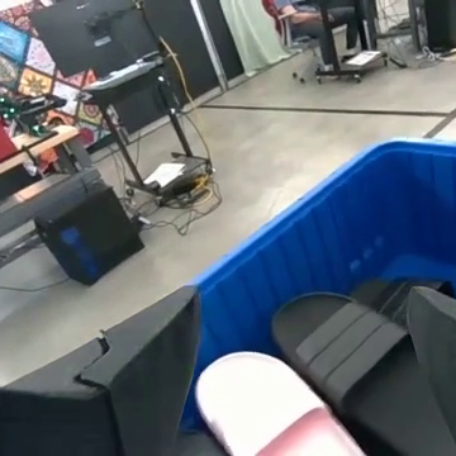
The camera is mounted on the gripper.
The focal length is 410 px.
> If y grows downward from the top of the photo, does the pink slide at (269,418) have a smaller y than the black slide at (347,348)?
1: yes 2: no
2
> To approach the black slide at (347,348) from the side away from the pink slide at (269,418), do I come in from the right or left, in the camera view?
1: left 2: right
2
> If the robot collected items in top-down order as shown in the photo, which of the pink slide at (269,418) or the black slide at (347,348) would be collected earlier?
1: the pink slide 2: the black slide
2
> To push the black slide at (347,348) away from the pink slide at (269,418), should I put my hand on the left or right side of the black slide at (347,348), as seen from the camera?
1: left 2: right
1
